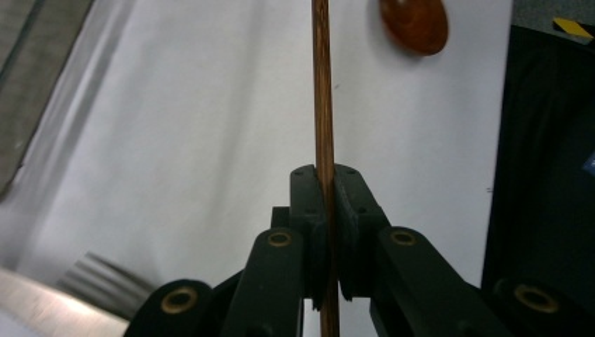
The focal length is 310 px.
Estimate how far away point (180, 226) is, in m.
0.166
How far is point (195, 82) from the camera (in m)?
0.183
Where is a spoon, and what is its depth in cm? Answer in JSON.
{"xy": [414, 17], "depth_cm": 18.1}
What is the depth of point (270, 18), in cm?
19.4
